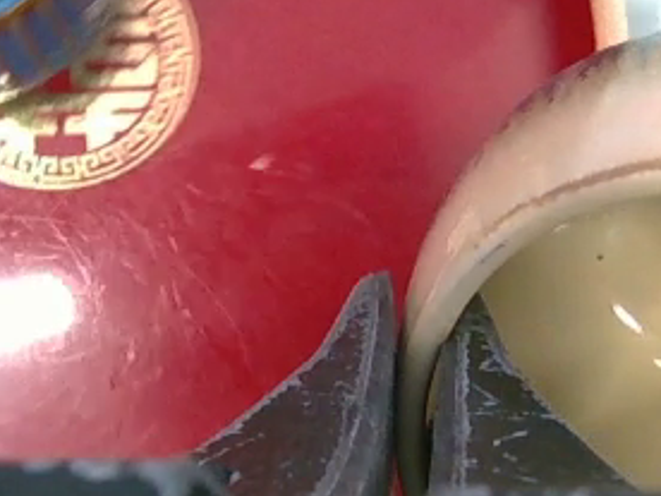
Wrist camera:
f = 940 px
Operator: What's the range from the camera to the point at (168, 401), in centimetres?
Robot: Looks like 26.0 cm.
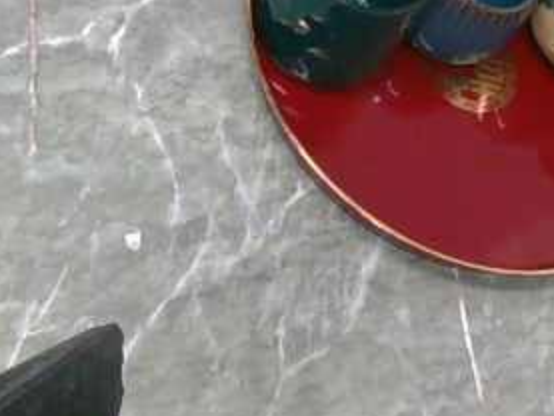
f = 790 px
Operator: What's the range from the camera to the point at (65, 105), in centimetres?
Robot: Looks like 42.8 cm.
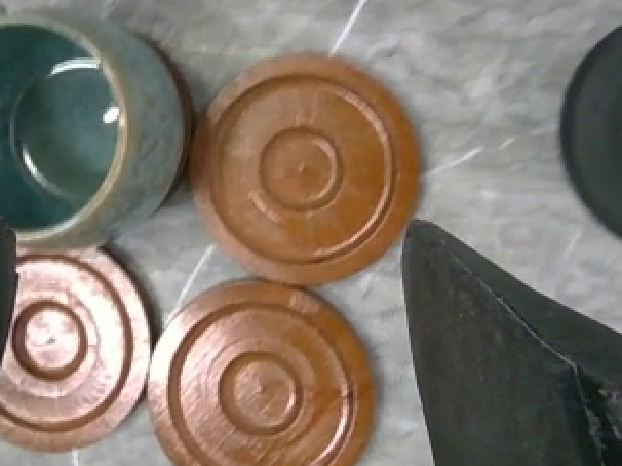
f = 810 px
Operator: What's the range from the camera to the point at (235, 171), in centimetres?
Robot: Looks like 39.1 cm.
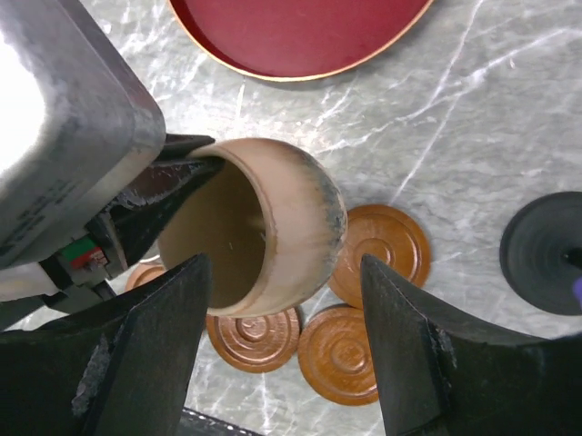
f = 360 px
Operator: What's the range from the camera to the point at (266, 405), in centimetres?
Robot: Looks like 41.5 cm.
